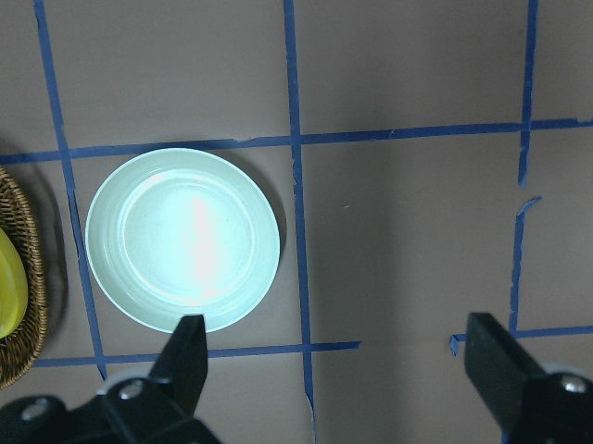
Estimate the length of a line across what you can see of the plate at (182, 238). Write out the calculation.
True size ≈ 19.8 cm
Edge pixels: (85, 240), (278, 240)
Size in the image = 278 − 85 = 193 px
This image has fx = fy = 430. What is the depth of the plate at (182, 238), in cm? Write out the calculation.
Distance from the camera = focal length × true size ÷ size in the image = 430 × 19.8 ÷ 193 = 44.1 cm
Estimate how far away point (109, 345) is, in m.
0.493
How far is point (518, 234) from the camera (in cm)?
47.6
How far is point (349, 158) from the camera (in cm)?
45.2
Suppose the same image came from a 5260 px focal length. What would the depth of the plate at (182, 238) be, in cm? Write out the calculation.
Distance from the camera = focal length × true size ÷ size in the image = 5260 × 19.8 ÷ 193 = 539.6 cm
